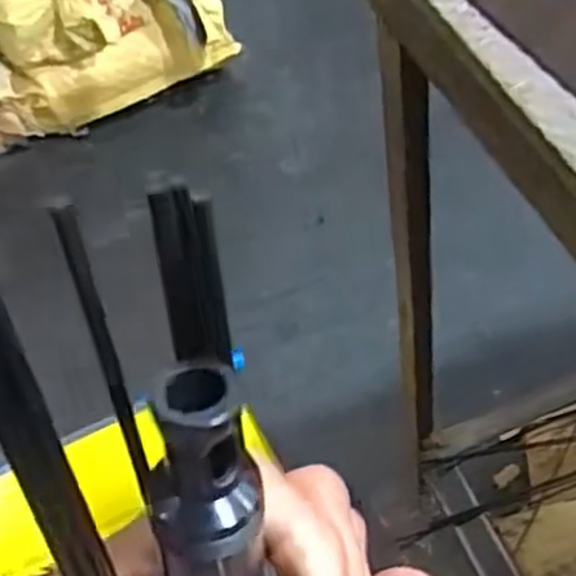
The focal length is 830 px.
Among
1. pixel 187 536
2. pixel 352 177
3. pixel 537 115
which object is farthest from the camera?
pixel 352 177

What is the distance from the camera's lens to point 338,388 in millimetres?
1410

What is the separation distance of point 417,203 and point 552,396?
41.5 centimetres

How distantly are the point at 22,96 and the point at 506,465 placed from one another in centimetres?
111.5

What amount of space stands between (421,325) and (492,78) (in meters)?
0.441

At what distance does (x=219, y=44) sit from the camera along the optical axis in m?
1.638

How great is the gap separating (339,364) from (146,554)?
1283mm

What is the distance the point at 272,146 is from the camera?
5.485 feet

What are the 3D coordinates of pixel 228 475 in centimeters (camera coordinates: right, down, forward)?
(-0.9, 2.8, 12.5)

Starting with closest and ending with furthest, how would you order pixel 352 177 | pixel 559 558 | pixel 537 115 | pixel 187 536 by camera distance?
1. pixel 187 536
2. pixel 537 115
3. pixel 559 558
4. pixel 352 177

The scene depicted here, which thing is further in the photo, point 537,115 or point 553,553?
point 553,553

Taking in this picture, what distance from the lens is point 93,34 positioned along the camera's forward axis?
152.1 cm

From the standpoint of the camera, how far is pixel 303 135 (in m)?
1.662

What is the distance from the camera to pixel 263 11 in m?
1.997

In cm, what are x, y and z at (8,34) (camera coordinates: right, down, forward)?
(-47.8, -43.6, 152.2)

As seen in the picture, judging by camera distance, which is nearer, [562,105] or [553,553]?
[562,105]

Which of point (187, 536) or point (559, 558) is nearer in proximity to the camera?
point (187, 536)

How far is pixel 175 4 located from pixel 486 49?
129.4cm

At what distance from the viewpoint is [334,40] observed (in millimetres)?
1760

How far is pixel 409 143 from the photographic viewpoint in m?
0.691

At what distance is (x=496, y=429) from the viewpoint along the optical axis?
1.005 meters

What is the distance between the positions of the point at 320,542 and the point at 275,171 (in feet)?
4.994

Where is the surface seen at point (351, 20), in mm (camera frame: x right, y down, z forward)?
(136, -559, 1766)
